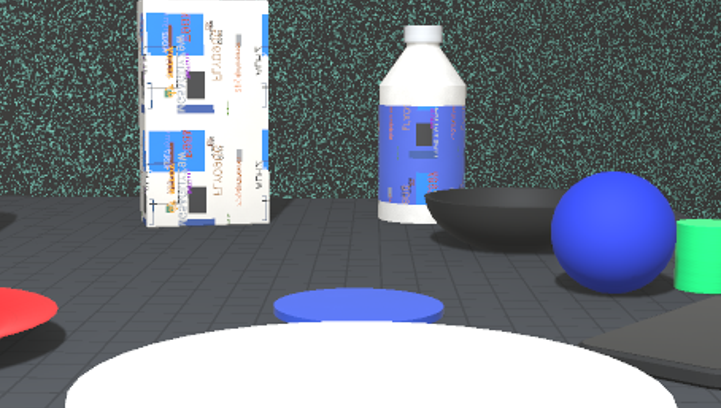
what's the real distance the bottle at (420, 129) to the box at (204, 111)
16.8 cm
How far is it from the ball at (613, 232) over to the coaster at (358, 307)?
14.0 cm
Please give distance of pixel (715, 372) from pixel (50, 337).
28.9 cm
